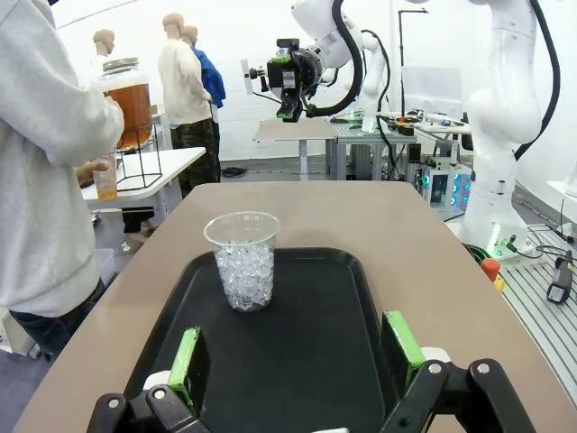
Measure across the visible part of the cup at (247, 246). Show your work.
Physical size ~ 12.5 cm
Opposite edges: (236, 212), (267, 303)
Size in pixels = sqrt((267 - 236)**2 + (303 - 212)**2) = 96 px
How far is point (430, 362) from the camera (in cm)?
9.1
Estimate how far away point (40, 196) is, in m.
0.392
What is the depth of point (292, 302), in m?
0.423
